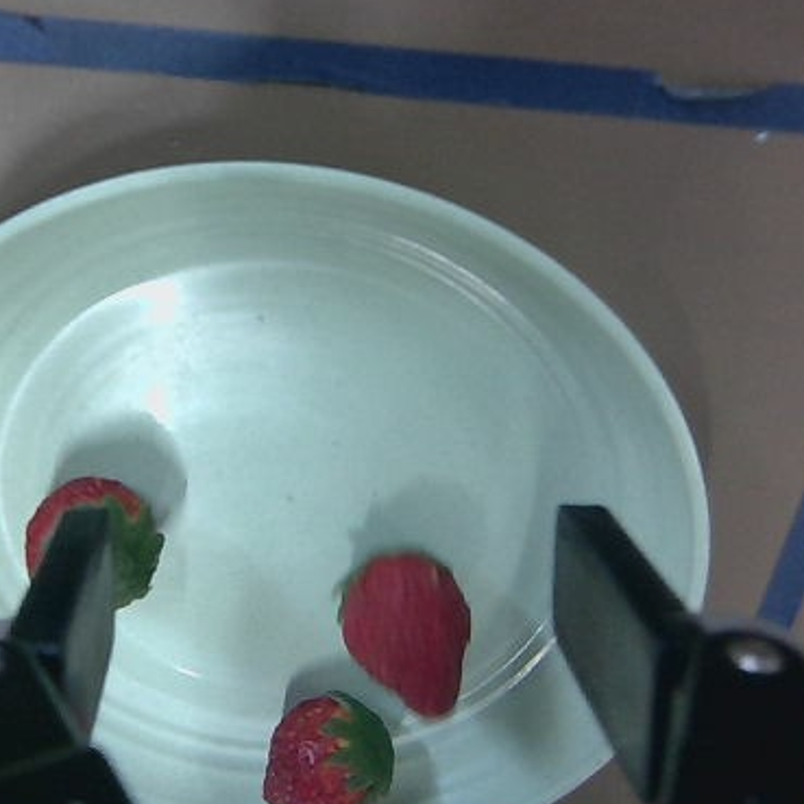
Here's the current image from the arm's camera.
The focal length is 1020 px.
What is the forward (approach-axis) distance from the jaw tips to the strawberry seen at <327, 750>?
~80 millimeters
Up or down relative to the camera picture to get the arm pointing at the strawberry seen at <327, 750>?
down
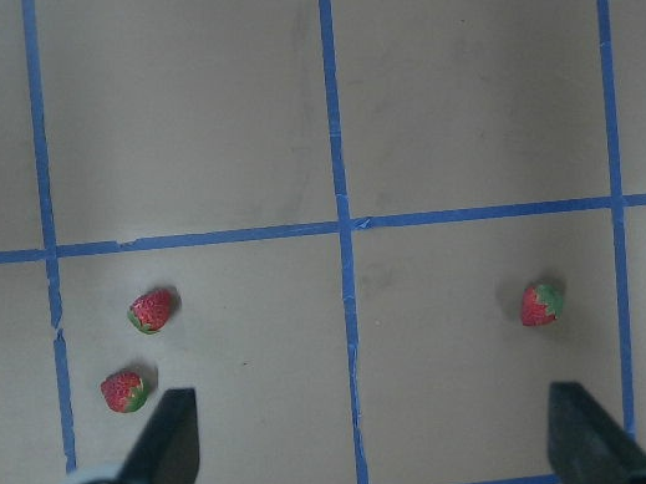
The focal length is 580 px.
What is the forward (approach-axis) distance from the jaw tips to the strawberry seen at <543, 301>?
~305 millimeters
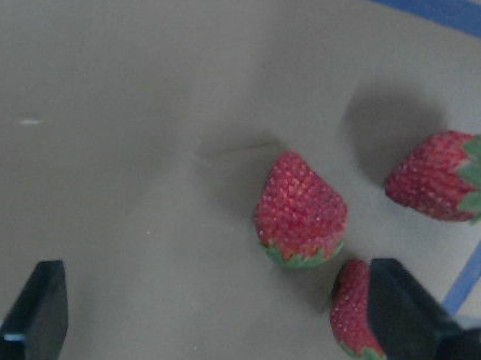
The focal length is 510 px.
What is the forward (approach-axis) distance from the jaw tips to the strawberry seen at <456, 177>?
~10 millimeters
